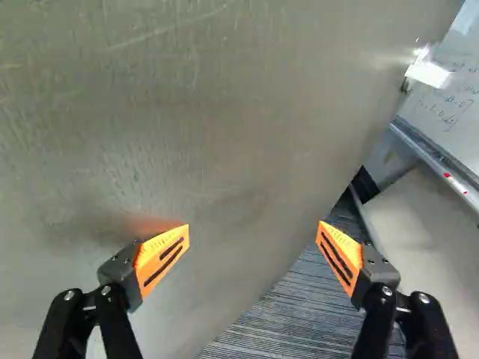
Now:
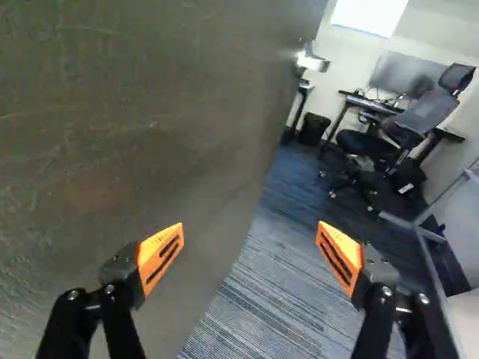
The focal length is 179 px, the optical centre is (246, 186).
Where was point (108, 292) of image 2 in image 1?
on the gripper
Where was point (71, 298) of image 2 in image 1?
on the gripper
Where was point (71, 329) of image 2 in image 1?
on the gripper
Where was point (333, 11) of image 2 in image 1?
out of view
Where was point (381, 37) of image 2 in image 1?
out of view
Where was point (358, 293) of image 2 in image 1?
on the gripper
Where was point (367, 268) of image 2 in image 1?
on the gripper
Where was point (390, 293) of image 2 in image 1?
on the gripper
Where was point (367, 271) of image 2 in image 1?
on the gripper
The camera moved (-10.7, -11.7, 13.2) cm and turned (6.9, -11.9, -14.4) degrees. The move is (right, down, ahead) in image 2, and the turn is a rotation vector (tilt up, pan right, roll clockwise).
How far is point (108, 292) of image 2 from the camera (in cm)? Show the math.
Same point in image 1: it moves with the camera, so can't triangulate
Depth ≈ 10.0 cm
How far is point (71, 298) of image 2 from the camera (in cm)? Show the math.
Same point in image 1: it moves with the camera, so can't triangulate
Depth ≈ 9.8 cm
